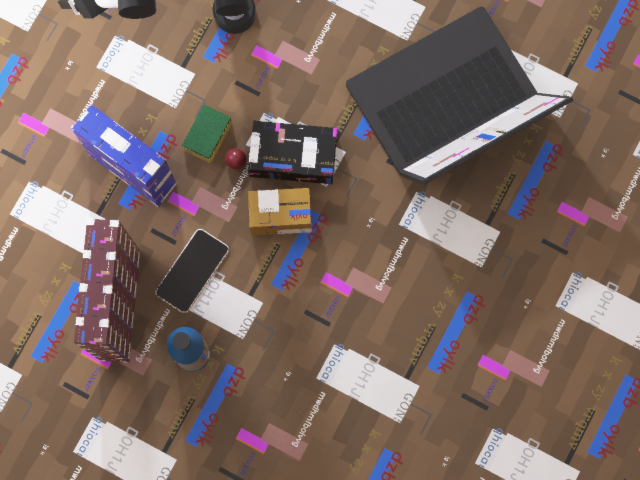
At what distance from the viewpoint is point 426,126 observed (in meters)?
2.763

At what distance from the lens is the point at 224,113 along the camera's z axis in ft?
9.139

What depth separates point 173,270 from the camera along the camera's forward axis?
8.923ft

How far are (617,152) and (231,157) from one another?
728 mm

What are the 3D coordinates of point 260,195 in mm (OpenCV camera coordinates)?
(-109, -81, 2675)

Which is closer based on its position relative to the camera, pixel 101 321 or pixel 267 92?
pixel 101 321

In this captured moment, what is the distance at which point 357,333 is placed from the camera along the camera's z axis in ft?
8.864

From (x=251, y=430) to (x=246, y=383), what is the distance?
3.40 inches

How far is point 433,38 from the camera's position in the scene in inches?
110.14

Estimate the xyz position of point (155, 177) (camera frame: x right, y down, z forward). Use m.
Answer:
(-0.292, -0.111, 2.596)

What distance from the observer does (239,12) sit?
272.0 centimetres

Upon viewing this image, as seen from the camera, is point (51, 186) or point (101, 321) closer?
point (101, 321)

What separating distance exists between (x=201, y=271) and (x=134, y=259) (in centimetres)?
13.0

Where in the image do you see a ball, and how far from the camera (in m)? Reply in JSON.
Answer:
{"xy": [235, 158], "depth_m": 2.728}

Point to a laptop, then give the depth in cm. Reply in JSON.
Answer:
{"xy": [449, 97], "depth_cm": 277.4}

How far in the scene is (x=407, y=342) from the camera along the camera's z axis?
269.8cm

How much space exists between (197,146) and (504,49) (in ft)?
2.013

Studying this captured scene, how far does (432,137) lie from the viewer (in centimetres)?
276.0
